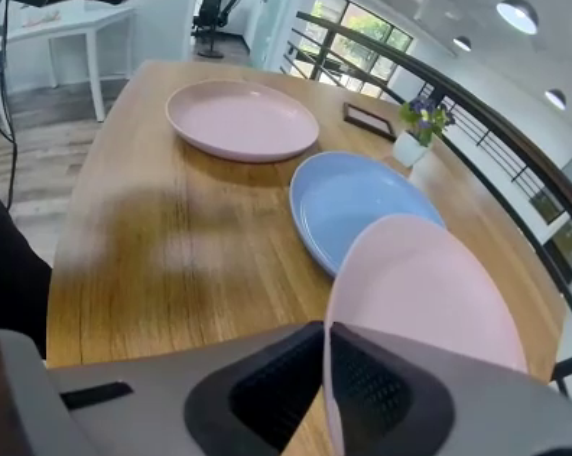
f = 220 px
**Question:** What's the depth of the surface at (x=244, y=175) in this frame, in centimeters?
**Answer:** 29.0 cm, roughly.

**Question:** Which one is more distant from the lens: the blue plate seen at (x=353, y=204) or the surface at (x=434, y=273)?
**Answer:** Farther: the blue plate seen at (x=353, y=204)

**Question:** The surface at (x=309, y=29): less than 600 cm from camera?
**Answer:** Yes.

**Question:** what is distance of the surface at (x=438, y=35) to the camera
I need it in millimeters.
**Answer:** That's 3344 mm.

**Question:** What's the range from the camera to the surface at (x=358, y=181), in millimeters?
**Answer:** The camera is 326 mm from the surface at (x=358, y=181).

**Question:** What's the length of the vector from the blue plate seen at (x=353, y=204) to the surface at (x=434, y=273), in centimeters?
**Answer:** 16.6 cm

